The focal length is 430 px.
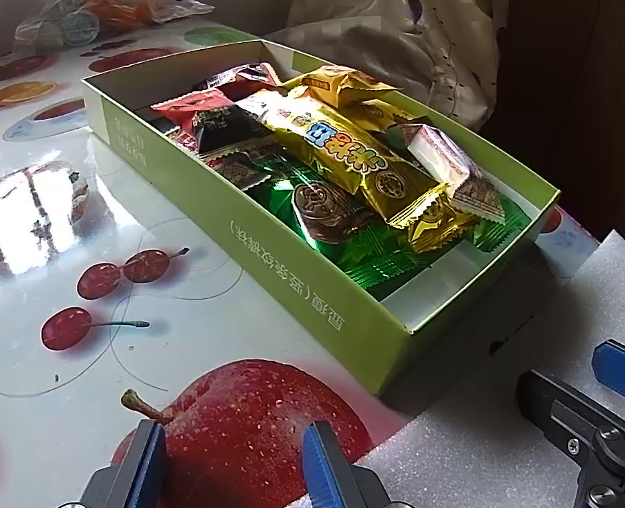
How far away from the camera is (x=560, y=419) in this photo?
11.5cm

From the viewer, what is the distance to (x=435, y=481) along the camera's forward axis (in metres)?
0.116

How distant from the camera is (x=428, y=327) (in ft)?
0.402

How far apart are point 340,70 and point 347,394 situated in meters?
0.179

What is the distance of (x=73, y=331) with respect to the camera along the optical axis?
0.448ft

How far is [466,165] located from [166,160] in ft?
0.446

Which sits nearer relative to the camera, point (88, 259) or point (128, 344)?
point (128, 344)

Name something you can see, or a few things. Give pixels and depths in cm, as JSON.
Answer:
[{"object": "green cardboard box", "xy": [302, 284], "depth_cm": 14.2}]

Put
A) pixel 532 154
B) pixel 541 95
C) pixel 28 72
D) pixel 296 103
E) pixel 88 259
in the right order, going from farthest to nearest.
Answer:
pixel 532 154, pixel 541 95, pixel 28 72, pixel 296 103, pixel 88 259

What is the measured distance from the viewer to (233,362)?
0.457 ft

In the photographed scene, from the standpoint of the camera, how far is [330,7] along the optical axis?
0.688 m

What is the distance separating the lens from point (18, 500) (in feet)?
0.291

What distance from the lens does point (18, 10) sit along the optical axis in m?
0.422

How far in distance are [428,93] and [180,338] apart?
0.623 metres

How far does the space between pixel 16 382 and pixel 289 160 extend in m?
0.151

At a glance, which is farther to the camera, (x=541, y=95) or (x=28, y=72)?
(x=541, y=95)

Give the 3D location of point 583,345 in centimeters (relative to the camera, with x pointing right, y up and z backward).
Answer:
(13.1, -3.5, -16.9)

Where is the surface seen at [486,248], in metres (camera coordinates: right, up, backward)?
(0.082, 0.005, -0.189)
